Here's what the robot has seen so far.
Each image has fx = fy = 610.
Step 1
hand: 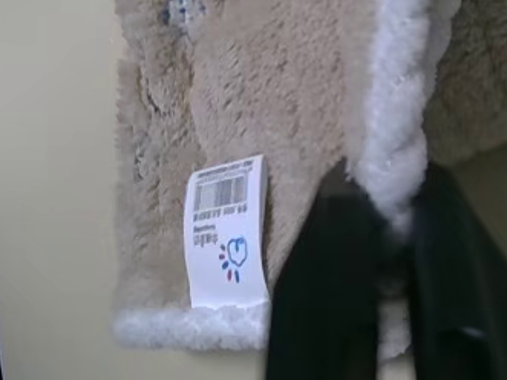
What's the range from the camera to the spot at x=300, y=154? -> 15.4 cm
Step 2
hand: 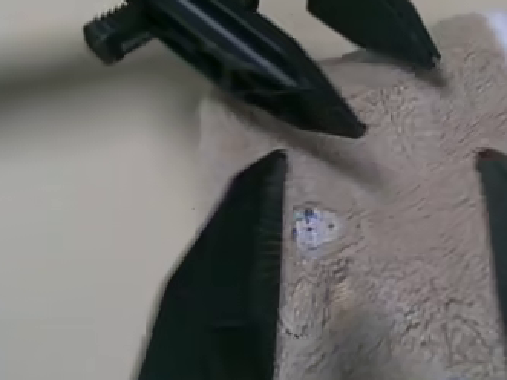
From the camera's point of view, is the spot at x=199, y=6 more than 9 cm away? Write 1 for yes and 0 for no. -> 1
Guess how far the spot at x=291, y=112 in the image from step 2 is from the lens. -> 19.6 cm
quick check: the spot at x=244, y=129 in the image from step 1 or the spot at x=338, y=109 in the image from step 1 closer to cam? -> the spot at x=338, y=109 in the image from step 1
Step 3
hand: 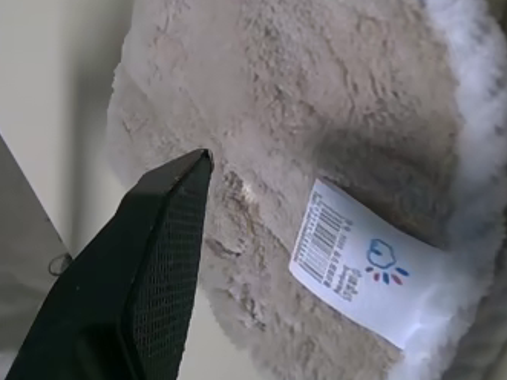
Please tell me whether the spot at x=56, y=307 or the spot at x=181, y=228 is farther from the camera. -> the spot at x=181, y=228
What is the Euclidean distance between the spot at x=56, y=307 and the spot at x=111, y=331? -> 0.9 cm
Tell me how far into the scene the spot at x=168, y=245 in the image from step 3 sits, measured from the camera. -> 10.3 cm
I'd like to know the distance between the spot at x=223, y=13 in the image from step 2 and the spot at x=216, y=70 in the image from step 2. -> 1.9 cm
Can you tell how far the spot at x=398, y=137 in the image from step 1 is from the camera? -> 11.2 cm
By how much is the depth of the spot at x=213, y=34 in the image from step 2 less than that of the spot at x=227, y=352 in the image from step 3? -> 7.7 cm
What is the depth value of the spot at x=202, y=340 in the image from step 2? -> 7.9 cm
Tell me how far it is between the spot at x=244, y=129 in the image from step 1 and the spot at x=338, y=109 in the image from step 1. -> 3.6 cm
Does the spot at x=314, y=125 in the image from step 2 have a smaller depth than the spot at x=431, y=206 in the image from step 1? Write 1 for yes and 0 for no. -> 0
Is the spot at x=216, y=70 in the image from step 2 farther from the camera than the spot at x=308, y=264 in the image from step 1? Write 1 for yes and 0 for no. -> 1
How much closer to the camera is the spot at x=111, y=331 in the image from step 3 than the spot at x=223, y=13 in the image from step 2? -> 10.4 cm
